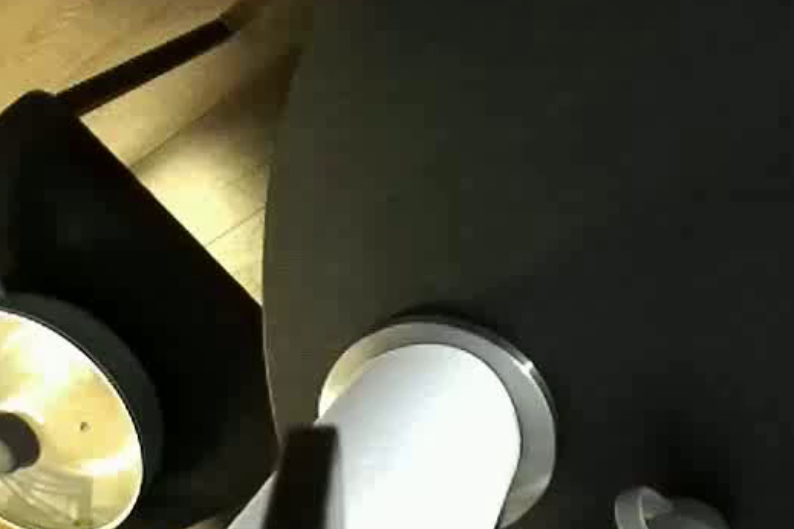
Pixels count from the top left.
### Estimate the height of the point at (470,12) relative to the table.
Around 0.0 centimeters

